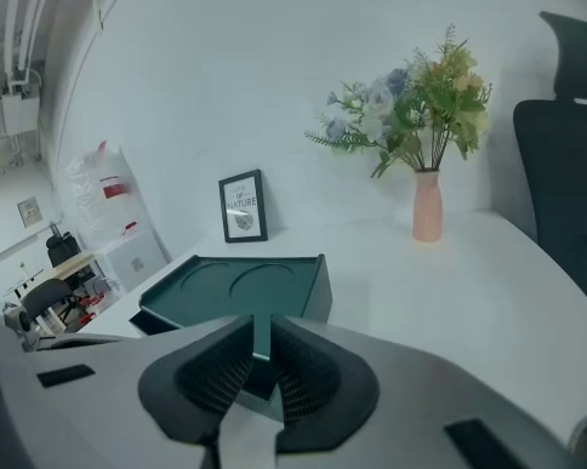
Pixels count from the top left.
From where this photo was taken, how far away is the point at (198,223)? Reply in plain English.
Close to 0.664 m.
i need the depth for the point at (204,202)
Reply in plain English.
About 0.608 m from the camera.
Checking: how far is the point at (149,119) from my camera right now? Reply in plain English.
I'd say 0.511 m.
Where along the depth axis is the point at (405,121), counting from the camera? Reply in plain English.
Depth: 0.206 m.
